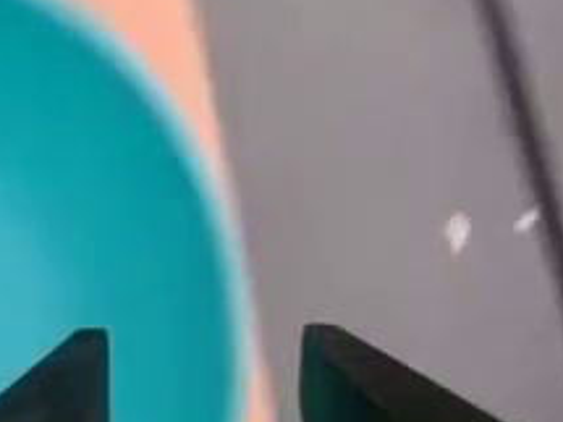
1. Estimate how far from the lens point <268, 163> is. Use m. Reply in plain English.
Maybe 1.52 meters.
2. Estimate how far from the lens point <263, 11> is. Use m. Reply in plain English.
Maybe 1.60 meters.
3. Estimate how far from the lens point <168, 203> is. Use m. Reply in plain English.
Maybe 0.20 meters.
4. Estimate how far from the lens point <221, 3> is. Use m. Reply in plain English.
Maybe 1.56 meters.
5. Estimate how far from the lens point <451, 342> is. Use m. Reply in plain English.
Maybe 1.59 meters.
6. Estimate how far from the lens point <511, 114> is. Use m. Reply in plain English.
Maybe 1.80 meters.
